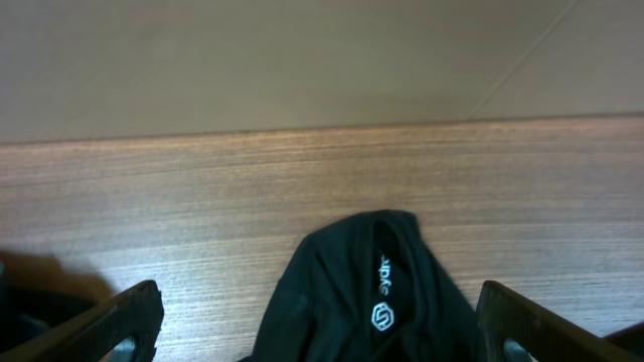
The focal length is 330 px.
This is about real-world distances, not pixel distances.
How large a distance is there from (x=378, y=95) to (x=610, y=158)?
8.61 inches

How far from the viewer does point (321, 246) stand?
26.4 cm

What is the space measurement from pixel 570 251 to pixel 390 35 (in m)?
0.224

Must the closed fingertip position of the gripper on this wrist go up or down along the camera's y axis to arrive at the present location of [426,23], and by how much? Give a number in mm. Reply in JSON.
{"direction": "up", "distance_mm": 125}

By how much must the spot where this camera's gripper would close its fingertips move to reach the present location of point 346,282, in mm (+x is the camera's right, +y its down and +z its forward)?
(20, 45, 160)

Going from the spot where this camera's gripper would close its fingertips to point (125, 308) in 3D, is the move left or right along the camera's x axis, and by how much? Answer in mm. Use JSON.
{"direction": "left", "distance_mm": 47}

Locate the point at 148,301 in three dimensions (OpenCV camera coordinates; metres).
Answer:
(-0.048, 0.033, 0.089)

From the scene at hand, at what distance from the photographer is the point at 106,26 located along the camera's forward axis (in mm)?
179

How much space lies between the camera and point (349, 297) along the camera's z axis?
25.1 cm

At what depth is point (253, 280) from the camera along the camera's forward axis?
26.0 cm

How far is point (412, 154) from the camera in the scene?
0.292m

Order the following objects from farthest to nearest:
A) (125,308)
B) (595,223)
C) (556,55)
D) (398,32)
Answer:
1. (595,223)
2. (556,55)
3. (398,32)
4. (125,308)

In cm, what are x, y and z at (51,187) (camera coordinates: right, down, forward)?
(-24.3, 0.6, 29.0)

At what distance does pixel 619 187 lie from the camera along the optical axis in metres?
0.278

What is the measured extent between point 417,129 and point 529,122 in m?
0.105

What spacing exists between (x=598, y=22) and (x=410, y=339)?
0.239 metres

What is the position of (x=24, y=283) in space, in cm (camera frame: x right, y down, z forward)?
(-24.2, 8.3, 26.3)

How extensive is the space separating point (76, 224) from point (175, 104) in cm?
13.9

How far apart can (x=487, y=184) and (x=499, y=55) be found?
110 millimetres

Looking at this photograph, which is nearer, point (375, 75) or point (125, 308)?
point (125, 308)

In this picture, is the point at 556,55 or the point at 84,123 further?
the point at 84,123

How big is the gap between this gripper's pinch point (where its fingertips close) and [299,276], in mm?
168

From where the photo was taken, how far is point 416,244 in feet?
0.863

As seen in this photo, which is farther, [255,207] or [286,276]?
[255,207]

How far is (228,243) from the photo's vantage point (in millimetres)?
270

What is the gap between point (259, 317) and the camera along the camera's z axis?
250mm

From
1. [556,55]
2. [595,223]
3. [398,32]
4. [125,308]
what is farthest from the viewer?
[595,223]
